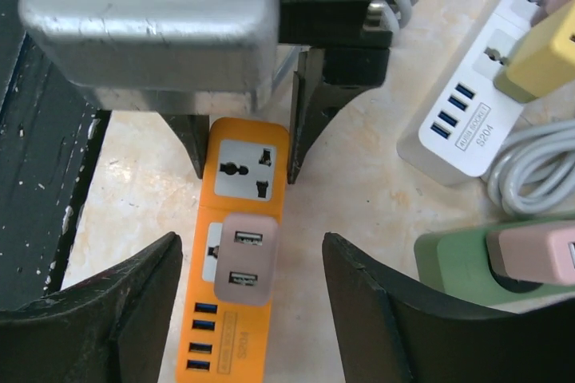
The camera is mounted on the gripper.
Input: Compared with the orange socket strip @ (226, 327), which side is the yellow plug @ (555, 55) on in the image, left or right?
Output: Right.
Input: Taking the orange socket strip @ (226, 327) as the starting point, is the yellow plug @ (555, 55) up or down in the frame?
Output: Up.
